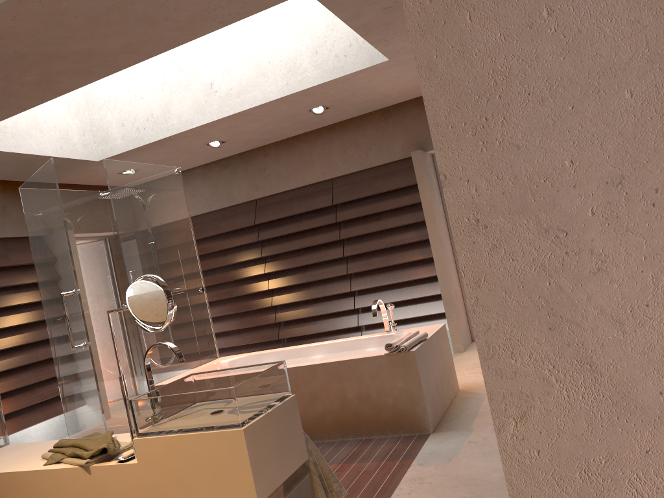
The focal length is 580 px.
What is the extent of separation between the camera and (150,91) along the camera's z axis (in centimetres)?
515

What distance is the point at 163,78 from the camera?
5084mm

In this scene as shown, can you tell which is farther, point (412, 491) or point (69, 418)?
point (69, 418)

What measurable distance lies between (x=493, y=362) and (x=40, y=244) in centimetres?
419

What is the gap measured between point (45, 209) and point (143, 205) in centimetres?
70

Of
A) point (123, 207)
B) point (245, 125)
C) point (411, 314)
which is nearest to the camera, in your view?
point (123, 207)

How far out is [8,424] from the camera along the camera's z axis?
5.19 m

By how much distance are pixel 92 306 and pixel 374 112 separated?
3323mm

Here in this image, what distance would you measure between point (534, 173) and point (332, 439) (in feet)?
9.95

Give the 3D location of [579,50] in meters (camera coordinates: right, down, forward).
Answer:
(0.39, -0.31, 0.91)

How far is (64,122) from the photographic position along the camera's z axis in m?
5.15

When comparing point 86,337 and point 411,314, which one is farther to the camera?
point 411,314

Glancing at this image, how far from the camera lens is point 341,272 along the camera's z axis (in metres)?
6.17

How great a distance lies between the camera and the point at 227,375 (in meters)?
2.11

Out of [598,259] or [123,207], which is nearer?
[598,259]

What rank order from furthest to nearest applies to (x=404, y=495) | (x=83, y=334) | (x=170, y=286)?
1. (x=170, y=286)
2. (x=83, y=334)
3. (x=404, y=495)

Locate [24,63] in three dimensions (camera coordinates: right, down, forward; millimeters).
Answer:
(-1653, -998, 3089)

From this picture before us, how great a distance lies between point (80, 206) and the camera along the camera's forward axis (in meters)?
5.08

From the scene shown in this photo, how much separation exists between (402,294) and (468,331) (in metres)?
0.78

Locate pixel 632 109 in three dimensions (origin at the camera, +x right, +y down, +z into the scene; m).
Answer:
(0.46, -0.22, 0.89)

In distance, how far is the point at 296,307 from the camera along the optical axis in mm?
6458

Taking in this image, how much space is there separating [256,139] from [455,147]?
5070 millimetres

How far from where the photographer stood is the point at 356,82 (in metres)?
4.66
